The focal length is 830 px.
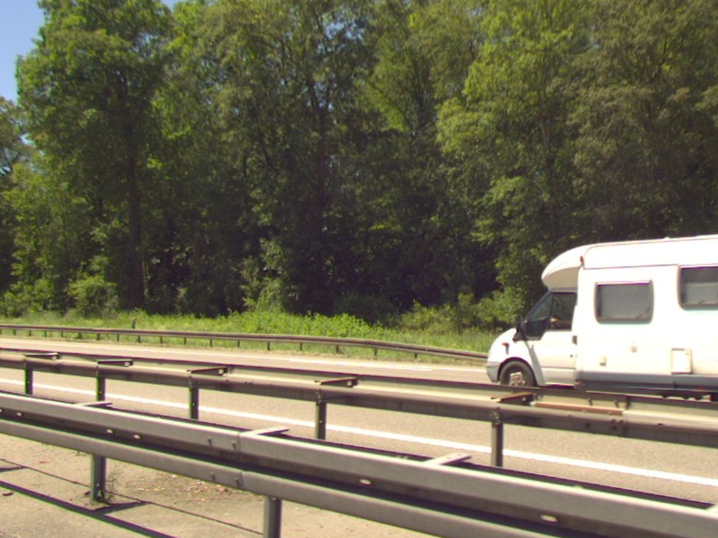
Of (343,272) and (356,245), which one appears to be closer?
(356,245)

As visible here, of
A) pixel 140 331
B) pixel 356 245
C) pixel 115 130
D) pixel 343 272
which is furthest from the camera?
pixel 115 130

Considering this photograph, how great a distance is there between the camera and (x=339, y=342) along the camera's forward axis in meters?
32.0

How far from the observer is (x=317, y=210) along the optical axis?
54.8 metres

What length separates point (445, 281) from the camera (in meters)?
48.5

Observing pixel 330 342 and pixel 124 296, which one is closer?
pixel 330 342

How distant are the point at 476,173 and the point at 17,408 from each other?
3877cm

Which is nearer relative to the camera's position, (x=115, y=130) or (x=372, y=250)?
(x=372, y=250)

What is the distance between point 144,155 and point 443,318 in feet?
95.8

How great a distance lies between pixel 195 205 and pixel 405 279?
25.3 m

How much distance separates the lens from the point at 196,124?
244 ft

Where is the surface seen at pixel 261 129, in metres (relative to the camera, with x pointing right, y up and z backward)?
(-6.21, 8.64, -53.89)

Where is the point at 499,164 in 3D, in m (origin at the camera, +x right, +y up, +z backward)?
(6.94, 4.98, -40.88)

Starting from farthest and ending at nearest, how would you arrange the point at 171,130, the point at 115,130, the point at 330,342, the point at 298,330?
the point at 171,130, the point at 115,130, the point at 298,330, the point at 330,342

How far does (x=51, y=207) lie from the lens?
80.3m

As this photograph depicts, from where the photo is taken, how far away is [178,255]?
80260 millimetres

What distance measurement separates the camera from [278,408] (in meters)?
12.4

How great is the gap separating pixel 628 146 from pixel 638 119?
111 centimetres

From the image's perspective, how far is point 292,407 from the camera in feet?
40.8

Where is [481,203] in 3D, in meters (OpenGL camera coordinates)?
(7.15, 3.74, -48.50)

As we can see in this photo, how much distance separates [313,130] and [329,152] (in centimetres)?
698

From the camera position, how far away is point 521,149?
41.6 metres

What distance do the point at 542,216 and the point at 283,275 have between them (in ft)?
66.4
